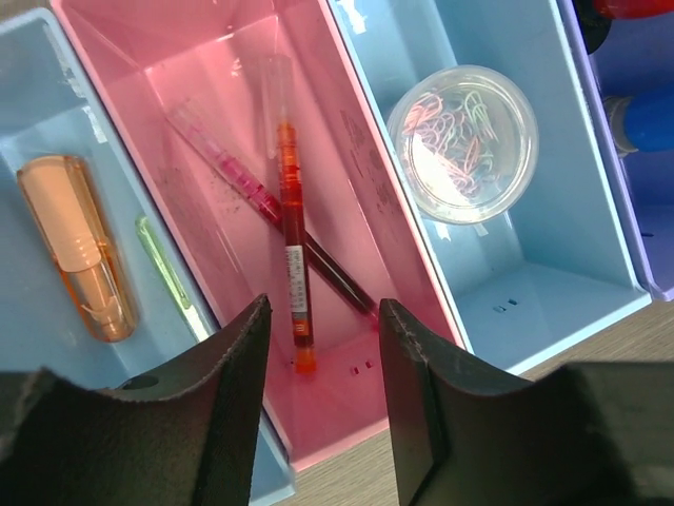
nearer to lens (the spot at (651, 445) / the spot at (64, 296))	The spot at (651, 445)
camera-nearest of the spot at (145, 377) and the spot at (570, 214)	The spot at (145, 377)
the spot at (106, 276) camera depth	18.1 cm
